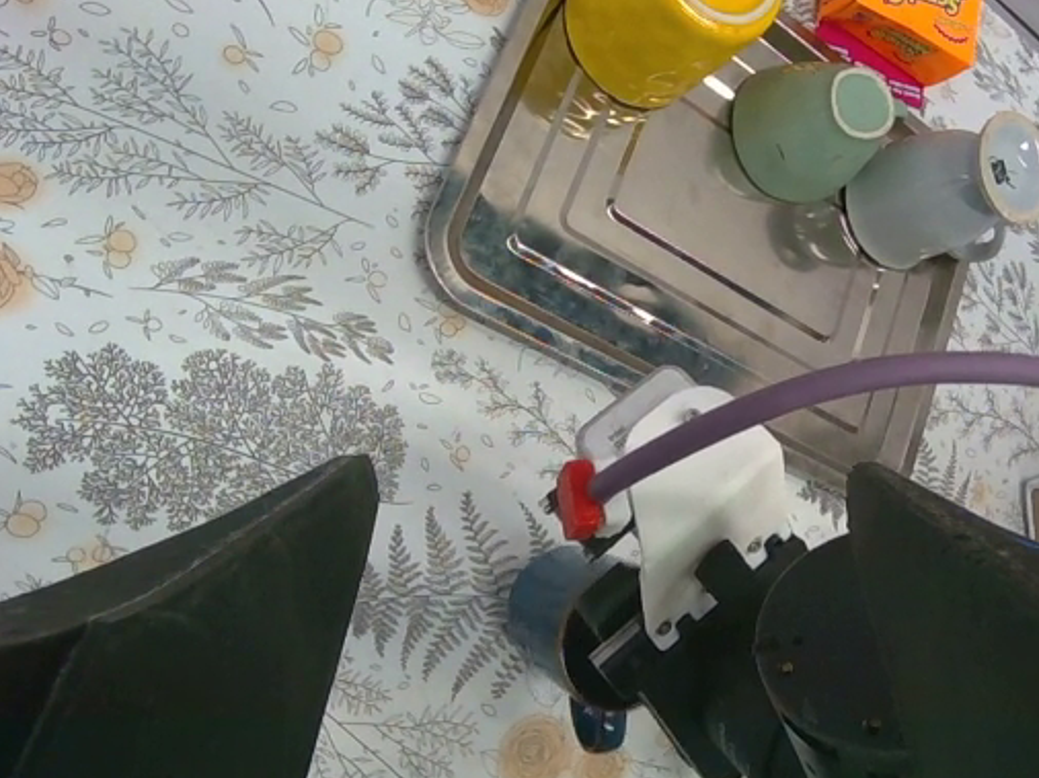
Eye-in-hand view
Is the 0.11 m opening of the gripper wide enough for the green mug at 807,128?

yes

To get the blue mug at 547,614 to the steel tray at 653,251, which way does it have to go in the frame: down or up?

up

Toward which side of the frame must the grey mug at 941,191 be moved to get to the steel tray at 653,251? Say left or right.

left

To reach the blue mug at 547,614, which way would the grey mug at 941,191 need to slide across the image, right or left?

left

Is the blue mug at 547,614 to the right of the green mug at 807,128 or to the left of it, in the image?

left

In the image, is the blue mug at 547,614 down or up with respect to the green mug at 807,128?

down

To get to the blue mug at 547,614, what vertical direction in the photo does the grey mug at 941,191 need to move in?

down

